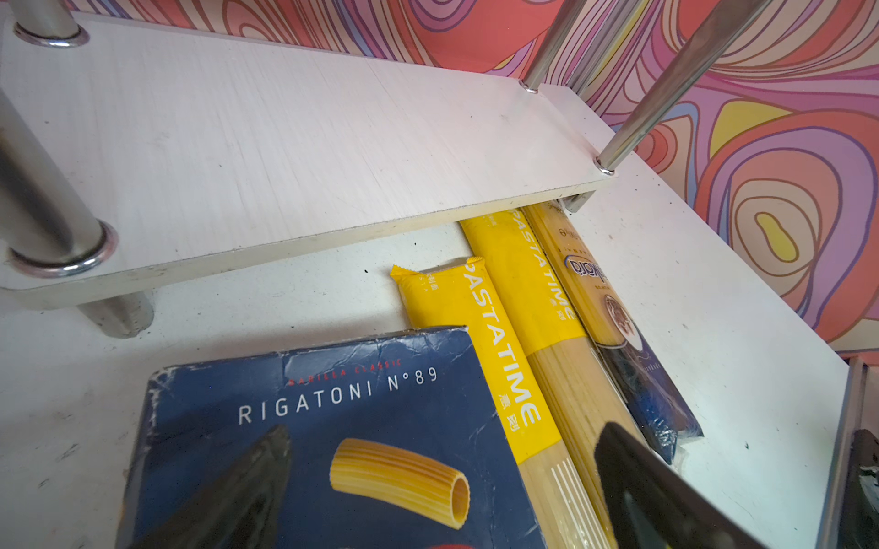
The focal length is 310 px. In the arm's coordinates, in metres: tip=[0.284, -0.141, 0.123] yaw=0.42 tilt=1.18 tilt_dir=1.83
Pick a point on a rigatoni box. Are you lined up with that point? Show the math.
Rigatoni box: pixel (333, 404)
Spot straight below the gripper: (397, 471)
Offset right in the image ≈ -0.031 m
Offset up in the image ≈ 0.023 m
Image right, in the arm's axes = (cos(yaw), sin(yaw)) = (cos(0.42), sin(0.42)) = (0.913, 0.408)
Image up, in the arm's axes = (-sin(yaw), cos(yaw)) = (-0.408, 0.913)
Move = offset right × image right + offset up × image up = -0.031 × (0.913, 0.408) + 0.023 × (-0.408, 0.913) = (-0.038, 0.008) m
New position = tip + move = (0.284, -0.141) + (-0.038, 0.008) = (0.246, -0.133) m
Length of the move = √((-0.038)² + 0.008²) = 0.039 m
Lined up (within 0.02 m)? 0.039 ≥ 0.02, so no
